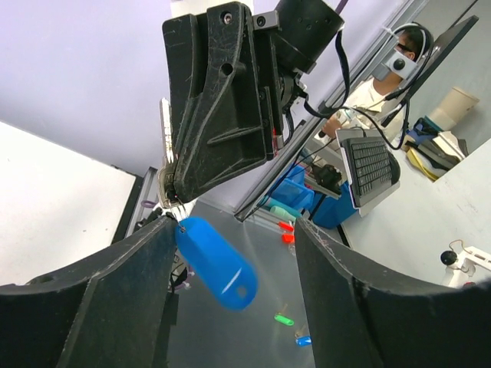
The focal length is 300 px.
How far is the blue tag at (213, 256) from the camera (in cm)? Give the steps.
Real size: about 5.1 cm
Edge pixels: (184, 219), (250, 303)
Apparent size = sqrt((250 - 184)^2 + (303 - 219)^2) = 107 px
Distance = focal length * real size / apparent size = 300 * 5.1 / 107 = 14.3 cm
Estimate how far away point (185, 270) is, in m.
0.667
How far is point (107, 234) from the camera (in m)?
0.626
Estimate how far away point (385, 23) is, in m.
0.611
